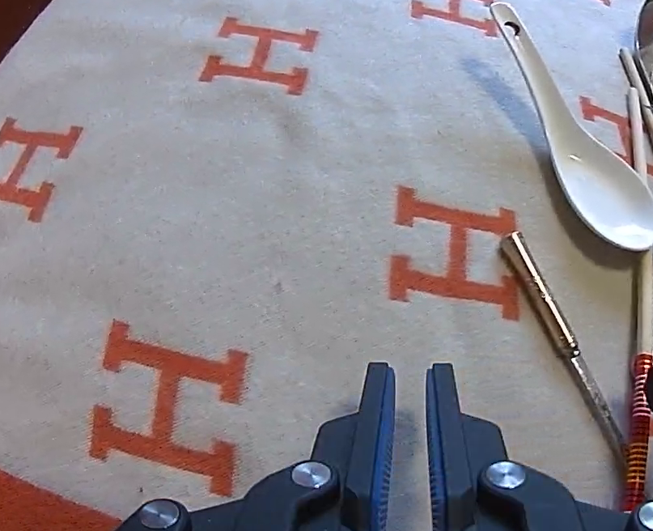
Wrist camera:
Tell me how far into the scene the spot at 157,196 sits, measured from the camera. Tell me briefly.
Estimated at 172 millimeters.

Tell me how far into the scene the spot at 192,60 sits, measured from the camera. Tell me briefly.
Estimated at 202 millimeters.

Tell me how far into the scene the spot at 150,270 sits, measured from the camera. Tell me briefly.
Estimated at 159 millimeters.

